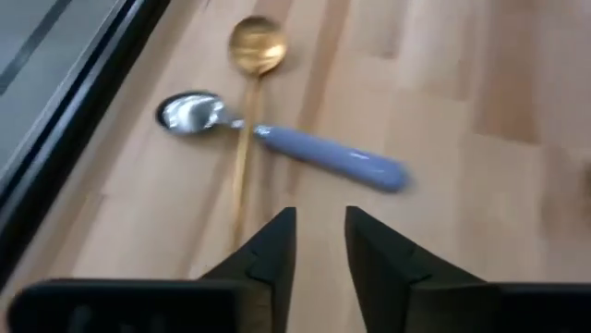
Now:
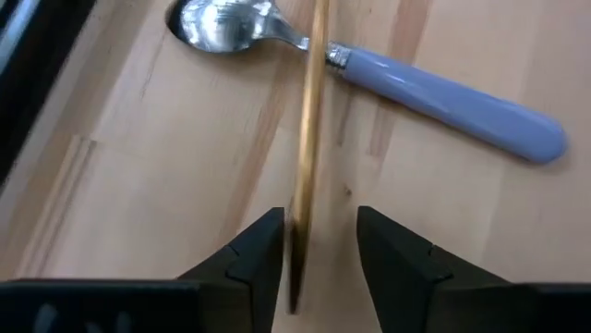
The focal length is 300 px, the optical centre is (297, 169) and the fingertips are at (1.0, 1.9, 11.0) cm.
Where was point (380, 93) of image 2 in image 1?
[291, 154]
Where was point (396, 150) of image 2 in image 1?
[304, 189]
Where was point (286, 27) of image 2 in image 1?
[231, 115]
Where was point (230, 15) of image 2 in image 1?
[196, 110]
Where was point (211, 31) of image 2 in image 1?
[184, 120]
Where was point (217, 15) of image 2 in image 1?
[188, 110]
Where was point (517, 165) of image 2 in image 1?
[382, 194]
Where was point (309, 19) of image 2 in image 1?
[244, 109]
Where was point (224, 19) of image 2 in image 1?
[192, 113]
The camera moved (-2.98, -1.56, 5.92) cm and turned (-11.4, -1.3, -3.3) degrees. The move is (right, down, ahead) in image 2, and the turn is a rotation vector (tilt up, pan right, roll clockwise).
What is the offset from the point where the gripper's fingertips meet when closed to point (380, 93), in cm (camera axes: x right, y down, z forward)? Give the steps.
In image 1: (291, 154)
Lens distortion: small
Without the rotation = (291, 154) rotated by (11.4, 1.3, 3.3) degrees = (300, 93)
Shift in x = 300 - 380 = -80 px
Pixels from centre = 300 - 297 = 3 px
Depth = (focal length * move right - pixels from centre * move ahead) / shift = (300 * (-2.98) - 3 * 5.92) / (-80) = (-894 - 17.76) / (-80) = -911.76 / (-80) = 11.4 cm
Right of the camera = (x - centre x) * depth / focal length = (380 - 297) * 11.4 / 300 = 3.2 cm
Down from the camera = (y - centre y) * depth / focal length = (93 - 169) * 11.4 / 300 = -2.9 cm
From the fingertips = (right, down, depth) - fingertips = (3.2, -2.9, 11.4) - (1.0, 1.9, 11.0) = (2.2, -4.8, 0.4) cm
Is that point where the fingertips would close? no
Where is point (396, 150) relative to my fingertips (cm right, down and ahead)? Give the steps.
In image 1: (304, 189)
Lens distortion: small
Without the rotation = (304, 189) rotated by (11.4, 1.3, 3.3) degrees = (311, 130)
Shift in x = 311 - 396 = -85 px
Pixels from centre = 311 - 297 = 14 px
Depth = (focal length * move right - pixels from centre * move ahead) / shift = (300 * (-2.98) - 14 * 5.92) / (-85) = (-894 - 82.88) / (-85) = -976.88 / (-85) = 11.5 cm
Right of the camera = (x - centre x) * depth / focal length = (396 - 297) * 11.5 / 300 = 3.8 cm
Down from the camera = (y - centre y) * depth / focal length = (150 - 169) * 11.5 / 300 = -0.7 cm
From the fingertips = (right, down, depth) - fingertips = (3.8, -0.7, 11.5) - (1.0, 1.9, 11.0) = (2.8, -2.6, 0.5) cm
Is that point where the fingertips would close? no
